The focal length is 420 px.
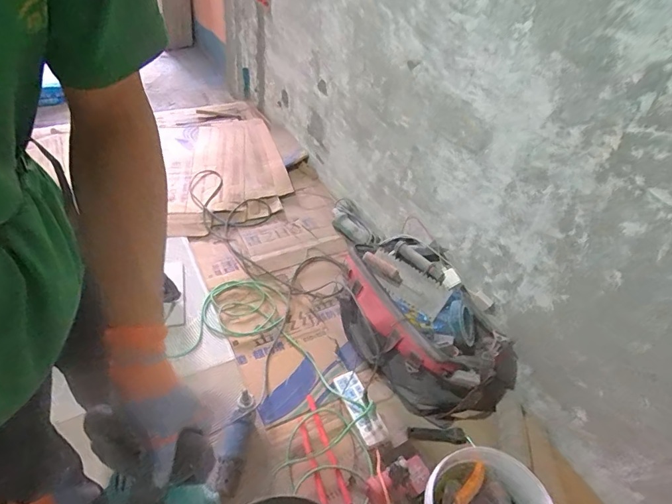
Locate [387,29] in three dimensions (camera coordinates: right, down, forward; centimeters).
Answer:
(15.8, -68.5, 131.2)

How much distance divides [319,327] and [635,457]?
0.883 meters

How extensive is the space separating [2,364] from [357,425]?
93.1cm

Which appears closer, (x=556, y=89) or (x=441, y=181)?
(x=556, y=89)

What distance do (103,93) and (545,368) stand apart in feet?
3.894

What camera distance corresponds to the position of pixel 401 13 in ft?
4.068

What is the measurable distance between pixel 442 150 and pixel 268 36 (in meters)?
1.204

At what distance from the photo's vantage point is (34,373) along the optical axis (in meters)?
0.479

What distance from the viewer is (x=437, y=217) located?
1368mm

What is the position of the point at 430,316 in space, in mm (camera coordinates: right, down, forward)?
(263, 180, 1193)

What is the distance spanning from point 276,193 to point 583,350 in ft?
4.197

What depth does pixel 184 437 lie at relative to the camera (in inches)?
14.16

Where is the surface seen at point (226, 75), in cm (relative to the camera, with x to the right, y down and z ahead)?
(-64.0, -102.6, 243.4)

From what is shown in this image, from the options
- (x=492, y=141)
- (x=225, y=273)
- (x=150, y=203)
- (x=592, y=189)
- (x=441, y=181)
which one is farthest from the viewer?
(x=225, y=273)

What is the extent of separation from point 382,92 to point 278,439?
44.39 inches

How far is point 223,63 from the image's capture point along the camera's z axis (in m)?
2.392

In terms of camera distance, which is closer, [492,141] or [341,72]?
[492,141]

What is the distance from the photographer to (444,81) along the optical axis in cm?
118.2

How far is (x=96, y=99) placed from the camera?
1.125 ft

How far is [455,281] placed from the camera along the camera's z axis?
47.76 inches

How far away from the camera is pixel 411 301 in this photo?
122.7 cm

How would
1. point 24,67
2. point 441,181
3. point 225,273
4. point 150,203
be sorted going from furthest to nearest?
point 225,273, point 441,181, point 150,203, point 24,67

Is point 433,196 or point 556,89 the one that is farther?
point 433,196
